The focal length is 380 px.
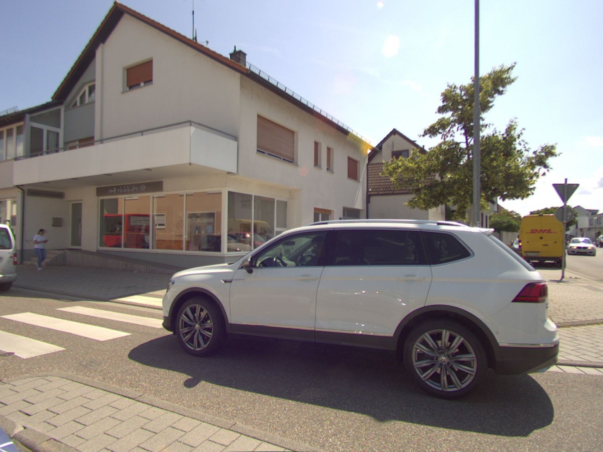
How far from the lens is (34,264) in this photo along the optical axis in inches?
571

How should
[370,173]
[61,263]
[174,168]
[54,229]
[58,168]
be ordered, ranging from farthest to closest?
[370,173], [54,229], [61,263], [58,168], [174,168]

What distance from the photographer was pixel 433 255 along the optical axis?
3815 millimetres

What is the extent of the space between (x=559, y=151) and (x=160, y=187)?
41.7 ft

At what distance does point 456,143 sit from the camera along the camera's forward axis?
9.11m

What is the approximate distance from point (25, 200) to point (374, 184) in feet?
63.6

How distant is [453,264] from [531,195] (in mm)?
5346

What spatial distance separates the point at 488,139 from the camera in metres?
8.59

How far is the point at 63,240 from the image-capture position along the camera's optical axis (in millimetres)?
17889

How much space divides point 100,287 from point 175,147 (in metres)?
4.51

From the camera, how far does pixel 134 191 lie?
601 inches

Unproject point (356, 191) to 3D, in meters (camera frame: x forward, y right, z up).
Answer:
(22.46, 3.19, 1.98)

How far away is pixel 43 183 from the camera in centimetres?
1503

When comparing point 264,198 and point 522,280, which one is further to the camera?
point 264,198

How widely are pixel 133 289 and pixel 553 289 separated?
9560 mm

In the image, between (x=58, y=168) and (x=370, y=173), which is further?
(x=370, y=173)

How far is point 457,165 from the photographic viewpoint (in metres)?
9.17

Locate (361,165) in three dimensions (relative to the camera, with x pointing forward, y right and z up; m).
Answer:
(23.27, 3.61, 3.61)

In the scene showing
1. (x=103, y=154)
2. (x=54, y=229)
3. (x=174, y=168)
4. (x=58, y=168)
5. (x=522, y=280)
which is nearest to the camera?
(x=522, y=280)

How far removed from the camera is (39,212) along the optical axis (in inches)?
665

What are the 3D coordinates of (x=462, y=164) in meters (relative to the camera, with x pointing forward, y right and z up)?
(8.17, 3.36, 1.25)

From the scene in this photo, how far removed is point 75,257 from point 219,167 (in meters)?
8.57

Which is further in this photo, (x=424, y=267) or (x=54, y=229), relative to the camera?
(x=54, y=229)
